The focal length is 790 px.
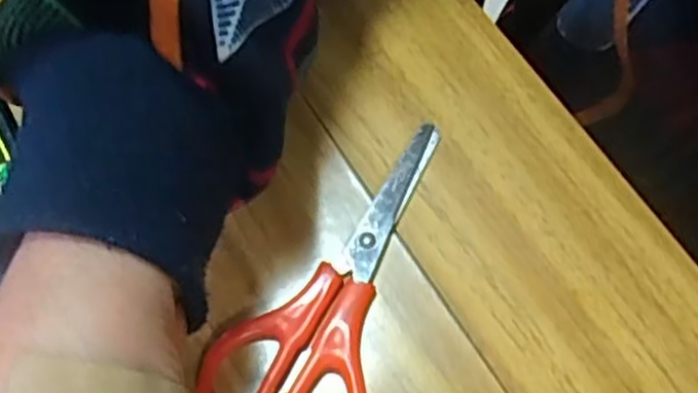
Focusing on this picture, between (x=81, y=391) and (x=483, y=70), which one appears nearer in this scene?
(x=81, y=391)

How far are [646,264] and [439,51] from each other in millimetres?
106

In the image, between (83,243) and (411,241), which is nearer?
(83,243)

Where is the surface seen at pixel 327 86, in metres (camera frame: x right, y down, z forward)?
(-0.008, -0.040, 0.291)

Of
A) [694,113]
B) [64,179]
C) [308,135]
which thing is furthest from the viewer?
[308,135]

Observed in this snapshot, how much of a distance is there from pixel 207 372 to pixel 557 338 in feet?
0.36

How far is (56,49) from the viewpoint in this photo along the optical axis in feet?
0.65

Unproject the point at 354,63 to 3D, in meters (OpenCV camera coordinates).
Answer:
(0.002, -0.050, 0.297)

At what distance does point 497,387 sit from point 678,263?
7.4 cm

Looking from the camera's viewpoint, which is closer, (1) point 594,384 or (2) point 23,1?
(2) point 23,1

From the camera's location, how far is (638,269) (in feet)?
0.85

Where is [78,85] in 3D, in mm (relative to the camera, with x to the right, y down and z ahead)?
(-66, -27, 195)

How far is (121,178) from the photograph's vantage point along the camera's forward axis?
0.607 feet

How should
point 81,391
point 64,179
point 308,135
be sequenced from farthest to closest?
1. point 308,135
2. point 64,179
3. point 81,391

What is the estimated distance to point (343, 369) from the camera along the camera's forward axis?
24.6cm

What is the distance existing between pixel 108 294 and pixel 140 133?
0.135 feet

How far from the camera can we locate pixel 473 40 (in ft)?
0.98

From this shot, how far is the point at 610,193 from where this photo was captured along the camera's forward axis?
269 mm

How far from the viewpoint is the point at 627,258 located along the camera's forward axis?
0.852ft

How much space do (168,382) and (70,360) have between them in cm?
2.2

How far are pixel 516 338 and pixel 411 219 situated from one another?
2.06 inches

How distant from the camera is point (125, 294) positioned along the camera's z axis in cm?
17.7

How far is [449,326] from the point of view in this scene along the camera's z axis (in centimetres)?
25.2
